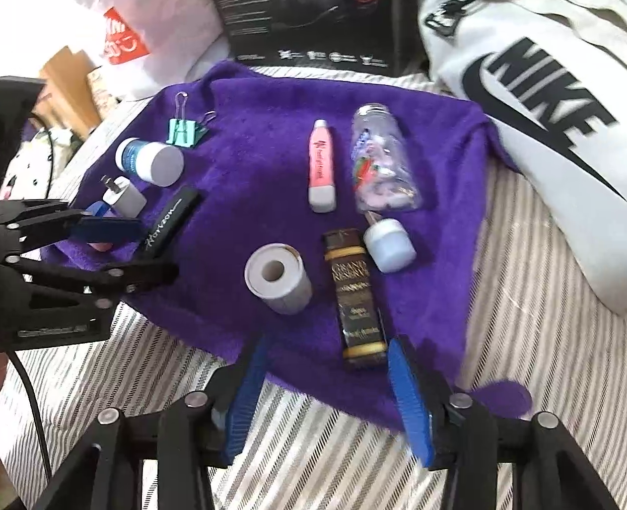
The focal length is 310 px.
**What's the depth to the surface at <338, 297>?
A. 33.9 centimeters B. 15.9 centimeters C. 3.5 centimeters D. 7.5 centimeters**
B.

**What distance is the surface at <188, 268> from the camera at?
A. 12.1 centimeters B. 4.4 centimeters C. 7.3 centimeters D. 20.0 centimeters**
D.

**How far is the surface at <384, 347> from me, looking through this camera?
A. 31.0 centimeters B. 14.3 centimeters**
B.

